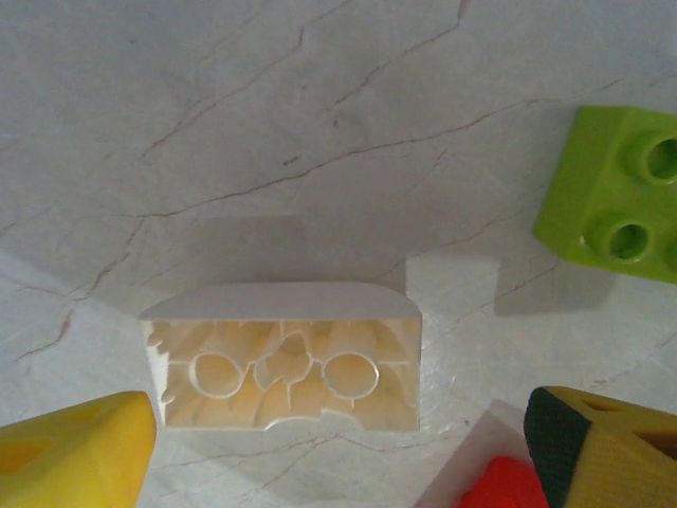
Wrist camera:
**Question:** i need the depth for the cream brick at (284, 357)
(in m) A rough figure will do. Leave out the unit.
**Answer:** 0.10

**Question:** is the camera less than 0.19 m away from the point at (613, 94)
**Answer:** Yes

